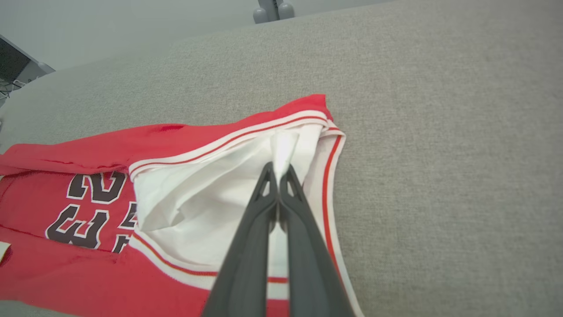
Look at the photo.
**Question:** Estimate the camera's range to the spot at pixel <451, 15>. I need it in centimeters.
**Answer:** 23.3 centimeters

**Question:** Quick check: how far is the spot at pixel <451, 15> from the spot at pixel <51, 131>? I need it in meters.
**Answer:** 0.556 meters

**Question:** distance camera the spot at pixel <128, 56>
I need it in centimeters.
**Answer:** 37.9 centimeters

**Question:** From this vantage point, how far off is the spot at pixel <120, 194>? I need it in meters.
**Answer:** 0.210 meters

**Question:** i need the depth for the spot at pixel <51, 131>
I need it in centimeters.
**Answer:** 30.8 centimeters

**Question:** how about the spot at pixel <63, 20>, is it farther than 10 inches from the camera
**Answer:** Yes

